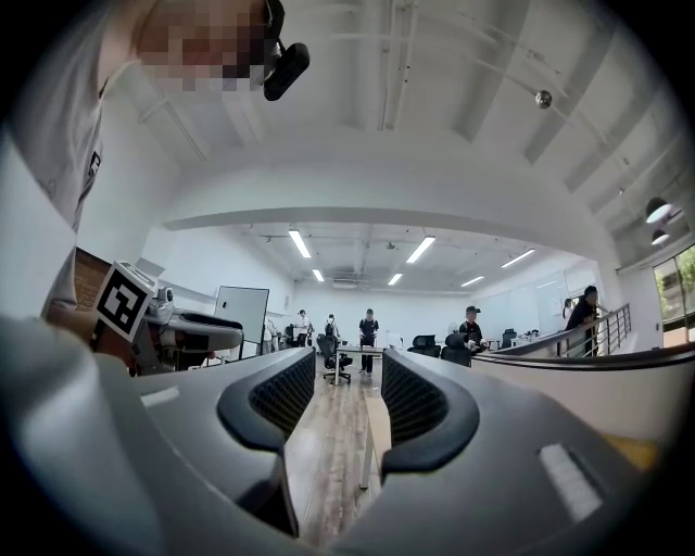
(1) Distance from camera to pixel (197,225): does it exceed 100 centimetres? (Y/N)
Solution: Y
(2) Could you check which is nearer to the camera, pixel (248,230) or pixel (436,224)?
Solution: pixel (436,224)
(3) Between pixel (278,180) and pixel (438,314), what's closest to the camera?
Solution: pixel (278,180)
